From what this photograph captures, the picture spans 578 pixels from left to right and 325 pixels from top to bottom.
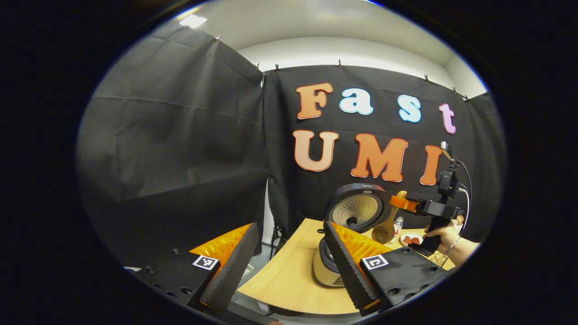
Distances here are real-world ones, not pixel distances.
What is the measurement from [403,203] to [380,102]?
2.808 ft

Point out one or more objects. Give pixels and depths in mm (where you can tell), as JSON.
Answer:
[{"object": "spoon", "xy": [387, 225], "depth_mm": 321}, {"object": "cooker", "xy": [359, 209], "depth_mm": 449}, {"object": "table", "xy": [289, 275]}]

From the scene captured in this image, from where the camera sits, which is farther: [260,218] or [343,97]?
[260,218]

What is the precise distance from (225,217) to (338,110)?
1.041 m

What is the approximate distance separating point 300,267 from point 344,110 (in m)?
1.044

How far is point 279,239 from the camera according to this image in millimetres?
1265

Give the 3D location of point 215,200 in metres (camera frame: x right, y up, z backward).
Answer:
(-0.368, -0.208, -0.632)

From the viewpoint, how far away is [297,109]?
39.07 inches

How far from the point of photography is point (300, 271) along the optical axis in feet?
1.407

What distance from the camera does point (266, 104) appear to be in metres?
1.069

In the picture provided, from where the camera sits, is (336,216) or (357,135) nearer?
(336,216)

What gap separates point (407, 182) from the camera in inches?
28.18

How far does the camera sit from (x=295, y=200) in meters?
1.109

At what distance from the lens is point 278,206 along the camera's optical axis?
114.7cm

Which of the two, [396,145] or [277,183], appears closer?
[396,145]

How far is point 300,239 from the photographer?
27.50 inches

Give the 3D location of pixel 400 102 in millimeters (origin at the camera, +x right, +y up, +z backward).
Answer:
(773, 486, -693)

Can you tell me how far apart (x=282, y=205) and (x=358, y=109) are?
1.013 metres
